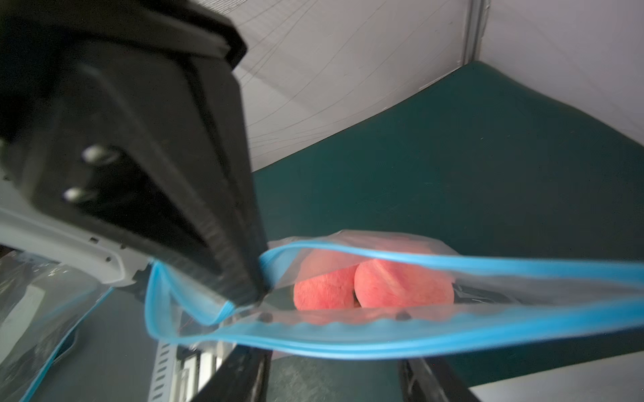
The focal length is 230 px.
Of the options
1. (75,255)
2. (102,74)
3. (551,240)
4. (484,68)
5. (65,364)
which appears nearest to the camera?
(102,74)

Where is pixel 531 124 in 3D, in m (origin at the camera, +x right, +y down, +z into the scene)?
(0.414, -0.138, 0.454)

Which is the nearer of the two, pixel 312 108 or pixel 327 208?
pixel 327 208

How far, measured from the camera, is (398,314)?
0.278 ft

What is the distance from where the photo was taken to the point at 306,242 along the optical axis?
3.39 inches

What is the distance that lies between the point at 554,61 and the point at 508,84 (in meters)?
0.083

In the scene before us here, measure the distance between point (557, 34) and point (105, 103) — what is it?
68.6 centimetres

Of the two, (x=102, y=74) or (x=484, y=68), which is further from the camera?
(x=484, y=68)

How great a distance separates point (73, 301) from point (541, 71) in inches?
46.18

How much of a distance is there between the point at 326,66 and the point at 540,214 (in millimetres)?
478

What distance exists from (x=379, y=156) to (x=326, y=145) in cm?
15.1

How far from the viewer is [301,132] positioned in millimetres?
614

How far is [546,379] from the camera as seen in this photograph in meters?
0.183

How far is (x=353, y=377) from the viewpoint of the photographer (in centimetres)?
30.3

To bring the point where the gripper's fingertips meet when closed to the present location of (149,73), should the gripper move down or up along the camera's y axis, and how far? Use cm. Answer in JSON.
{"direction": "up", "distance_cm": 7.9}

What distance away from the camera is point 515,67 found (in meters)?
0.545

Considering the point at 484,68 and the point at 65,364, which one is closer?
the point at 65,364

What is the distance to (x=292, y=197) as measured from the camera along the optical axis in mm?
528

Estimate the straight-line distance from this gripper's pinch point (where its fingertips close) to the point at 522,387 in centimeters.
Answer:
20.7

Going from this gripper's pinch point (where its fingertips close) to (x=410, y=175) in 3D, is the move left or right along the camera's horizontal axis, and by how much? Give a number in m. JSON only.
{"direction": "right", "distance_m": 0.174}

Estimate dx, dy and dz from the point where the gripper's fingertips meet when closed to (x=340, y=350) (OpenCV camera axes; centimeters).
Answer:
(0.4, -0.6, -2.4)

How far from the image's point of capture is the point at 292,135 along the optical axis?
0.613 m

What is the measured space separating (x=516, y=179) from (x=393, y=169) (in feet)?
0.697

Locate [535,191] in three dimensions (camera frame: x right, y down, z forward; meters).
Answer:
(0.350, -0.010, 0.378)

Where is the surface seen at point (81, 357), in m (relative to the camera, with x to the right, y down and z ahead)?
(-0.482, 0.293, 0.443)

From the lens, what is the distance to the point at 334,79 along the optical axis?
537mm

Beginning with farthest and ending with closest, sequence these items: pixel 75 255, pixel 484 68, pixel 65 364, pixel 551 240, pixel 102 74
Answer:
1. pixel 484 68
2. pixel 65 364
3. pixel 551 240
4. pixel 75 255
5. pixel 102 74
